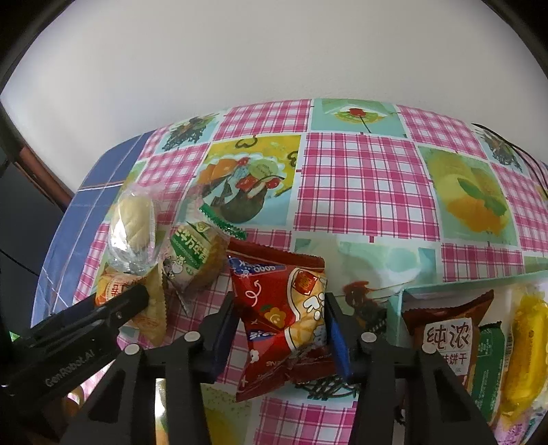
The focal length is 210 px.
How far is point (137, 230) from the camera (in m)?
0.17
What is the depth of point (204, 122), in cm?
27.2
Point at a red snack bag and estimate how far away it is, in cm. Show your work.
Pixel: (278, 286)
Endpoints: (241, 319), (323, 314)
Apparent size = √((323 - 241)² + (319 - 314)²) = 82 px
Physical size ≈ 3.9 cm
Depth = focal length · physical size / apparent size = 210 · 3.9 / 82 = 10.0 cm
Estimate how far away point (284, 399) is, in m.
0.11
